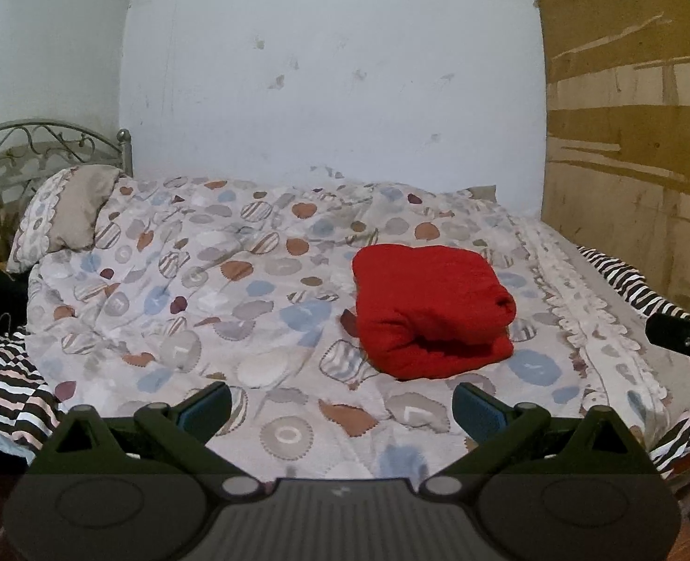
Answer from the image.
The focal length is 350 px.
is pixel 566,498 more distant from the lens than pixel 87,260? no
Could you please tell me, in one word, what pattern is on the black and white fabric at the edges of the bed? Stripes
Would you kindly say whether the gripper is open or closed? It is open
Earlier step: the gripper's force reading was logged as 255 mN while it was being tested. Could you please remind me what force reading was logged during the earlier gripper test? The logged force reading was 255 mN.
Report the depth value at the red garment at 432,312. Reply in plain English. The depth at the red garment at 432,312 is 0.361 m.
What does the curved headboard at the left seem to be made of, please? Metal
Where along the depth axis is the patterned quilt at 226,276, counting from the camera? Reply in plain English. From the look of it, the patterned quilt at 226,276 is 0.616 m from the camera.
